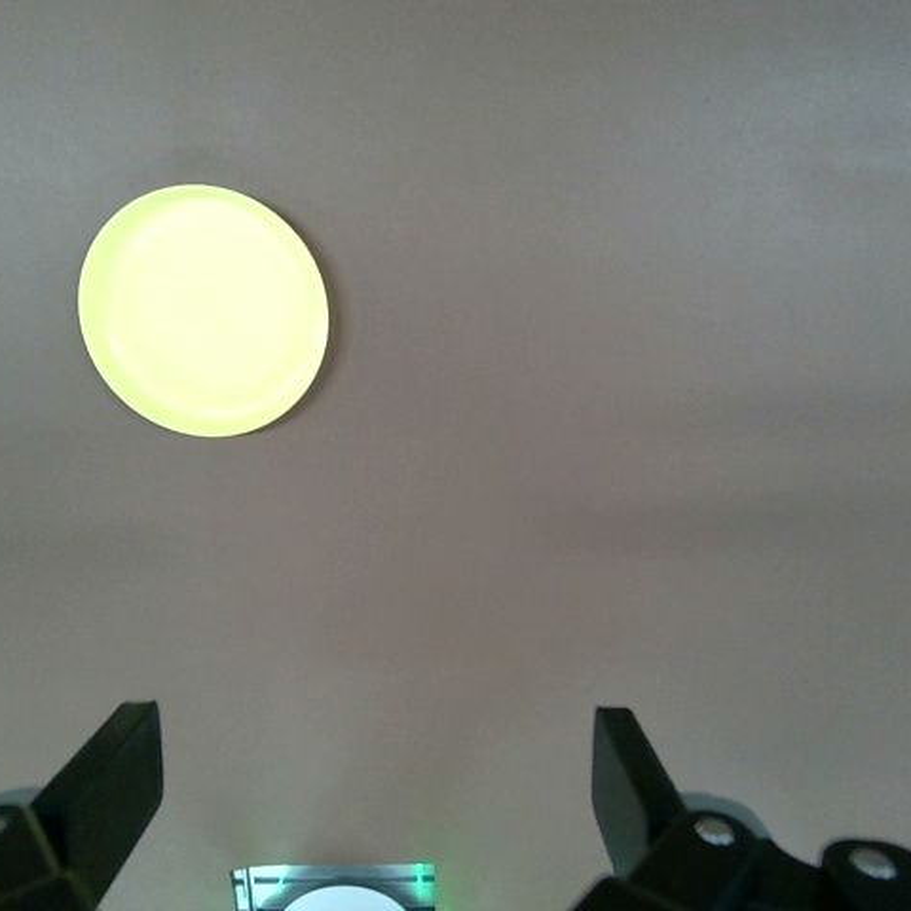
the yellow plate @ (202, 308)_width - 19 centimetres
depth to the yellow plate @ (202, 308) - 56 centimetres
